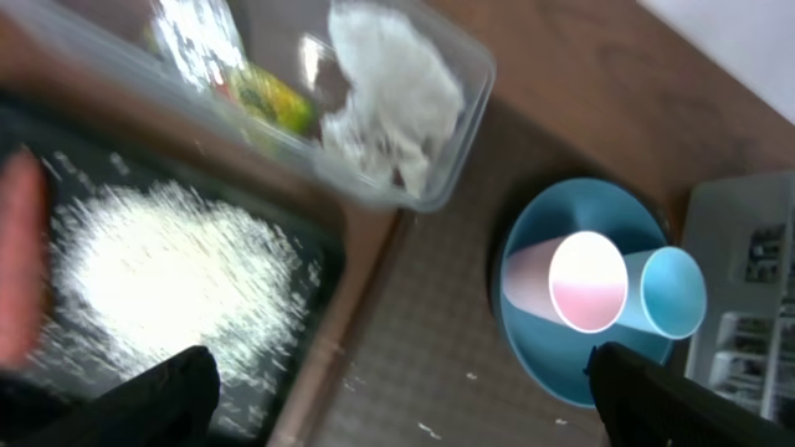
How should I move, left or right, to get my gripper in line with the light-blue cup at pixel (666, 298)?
right
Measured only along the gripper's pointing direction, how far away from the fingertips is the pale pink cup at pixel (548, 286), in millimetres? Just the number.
175
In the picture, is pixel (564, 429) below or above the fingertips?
Below.
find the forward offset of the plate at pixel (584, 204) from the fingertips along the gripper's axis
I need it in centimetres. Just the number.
29.3
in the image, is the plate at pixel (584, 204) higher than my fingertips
Yes.
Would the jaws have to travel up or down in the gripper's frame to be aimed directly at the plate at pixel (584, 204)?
down
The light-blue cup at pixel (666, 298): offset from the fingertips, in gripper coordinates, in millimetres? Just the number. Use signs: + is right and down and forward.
(239, 146, 223)
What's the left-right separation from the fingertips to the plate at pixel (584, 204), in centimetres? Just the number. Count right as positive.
18.0
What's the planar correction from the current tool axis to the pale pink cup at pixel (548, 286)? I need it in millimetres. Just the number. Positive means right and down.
(109, 99)
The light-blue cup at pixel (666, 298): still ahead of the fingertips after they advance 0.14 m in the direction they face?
Yes.
